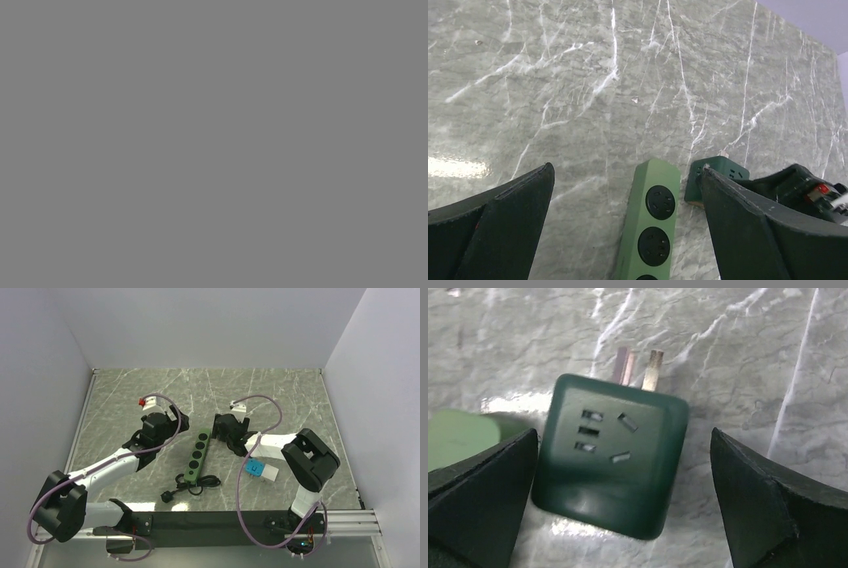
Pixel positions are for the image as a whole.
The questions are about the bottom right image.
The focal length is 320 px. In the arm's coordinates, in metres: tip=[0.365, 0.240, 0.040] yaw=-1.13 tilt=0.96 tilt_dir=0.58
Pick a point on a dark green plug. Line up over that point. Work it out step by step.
Dark green plug: pixel (611, 454)
Where the gripper would land: (621, 438)
Error right in the image ≈ 0.003 m
Error up in the image ≈ -0.005 m
Image right, in the arm's axes = (cos(yaw), sin(yaw)) = (cos(-1.13), sin(-1.13)) = (0.427, -0.904)
Image up, in the arm's axes = (-sin(yaw), cos(yaw)) = (0.904, 0.427)
Move = error right × image right + error up × image up = 0.003 × (0.427, -0.904) + (-0.005) × (0.904, 0.427) = (-0.003, -0.005) m
Target = tip + move = (0.365, 0.240) + (-0.003, -0.005) = (0.362, 0.235) m
Distance to move = √((-0.003)² + (-0.005)²) = 0.006 m
Lined up to begin with (within 0.02 m)? 0.006 < 0.02, so yes
